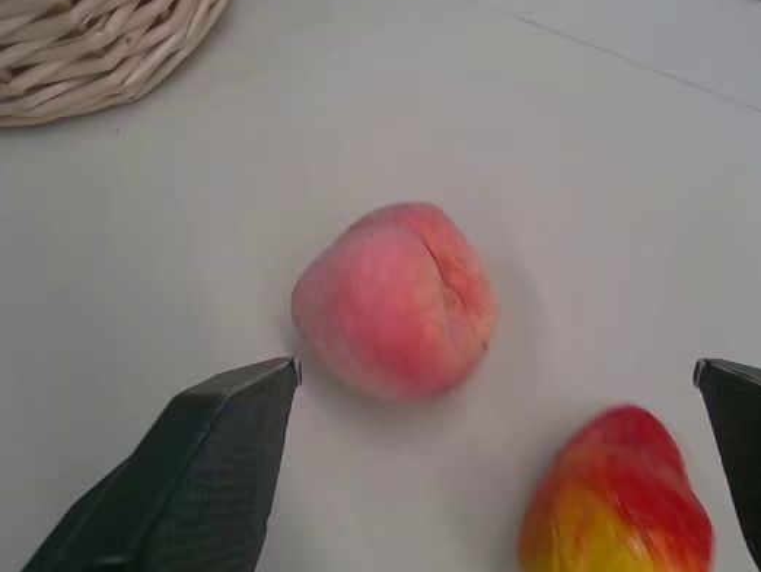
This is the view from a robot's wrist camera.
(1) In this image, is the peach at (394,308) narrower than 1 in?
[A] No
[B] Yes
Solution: A
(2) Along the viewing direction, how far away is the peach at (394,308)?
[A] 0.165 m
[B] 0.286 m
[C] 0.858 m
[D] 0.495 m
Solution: A
